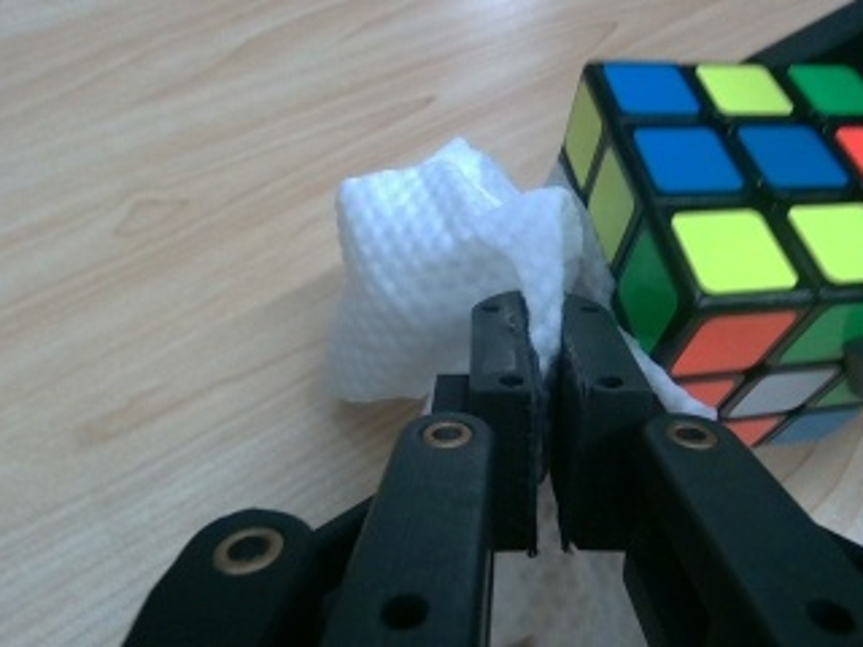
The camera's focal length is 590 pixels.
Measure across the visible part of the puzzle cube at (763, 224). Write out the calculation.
Physical size ≈ 6.0 cm
Endpoints: (621, 62), (861, 336)
Size in the image = √((861 − 621)² + (336 − 62)²) = 364 px
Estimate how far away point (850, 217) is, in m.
0.09
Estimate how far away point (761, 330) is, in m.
0.08
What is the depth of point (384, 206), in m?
0.10
